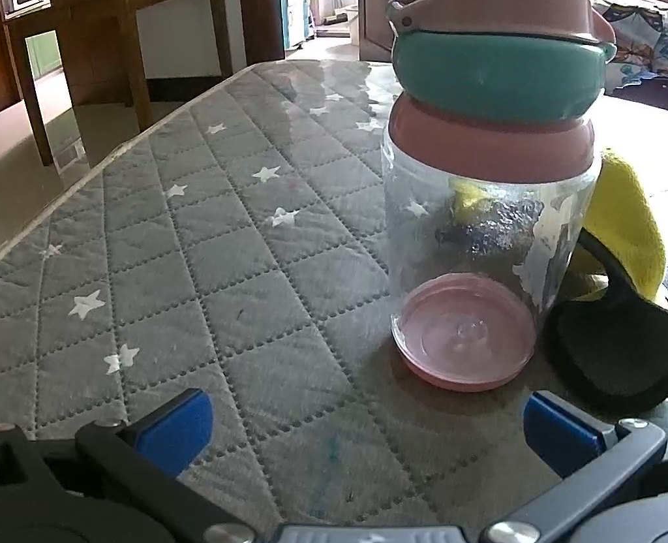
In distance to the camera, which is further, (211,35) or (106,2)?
(211,35)

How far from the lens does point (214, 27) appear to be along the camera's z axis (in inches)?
96.02

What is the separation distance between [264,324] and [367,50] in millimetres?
3200

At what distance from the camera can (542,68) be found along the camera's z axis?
0.131 metres

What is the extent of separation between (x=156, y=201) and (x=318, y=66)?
1.316 feet

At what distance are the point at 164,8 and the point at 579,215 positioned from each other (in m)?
2.959

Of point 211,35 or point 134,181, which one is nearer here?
point 134,181

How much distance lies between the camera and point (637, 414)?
20.9 centimetres

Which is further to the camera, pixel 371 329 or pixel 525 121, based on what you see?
pixel 371 329

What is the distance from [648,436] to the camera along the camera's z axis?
8.2cm

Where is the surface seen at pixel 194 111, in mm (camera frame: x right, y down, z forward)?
(-179, -202, 578)

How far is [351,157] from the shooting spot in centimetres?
44.0

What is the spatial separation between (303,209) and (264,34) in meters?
2.537

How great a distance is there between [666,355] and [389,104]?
42.9 cm

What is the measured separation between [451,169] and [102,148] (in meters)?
2.722

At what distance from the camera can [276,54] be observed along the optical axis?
2.655 m

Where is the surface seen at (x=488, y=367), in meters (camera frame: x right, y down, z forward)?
(0.075, 0.047, 0.227)

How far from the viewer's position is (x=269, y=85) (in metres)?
0.630

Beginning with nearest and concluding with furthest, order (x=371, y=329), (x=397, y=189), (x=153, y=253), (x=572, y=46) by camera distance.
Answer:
1. (x=572, y=46)
2. (x=397, y=189)
3. (x=371, y=329)
4. (x=153, y=253)

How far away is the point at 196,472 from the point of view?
0.686 feet

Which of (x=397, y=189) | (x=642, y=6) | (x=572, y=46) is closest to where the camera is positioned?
(x=572, y=46)

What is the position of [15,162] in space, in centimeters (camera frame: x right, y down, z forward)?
(-201.8, -68.7, 253.2)

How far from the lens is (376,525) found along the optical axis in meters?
0.185
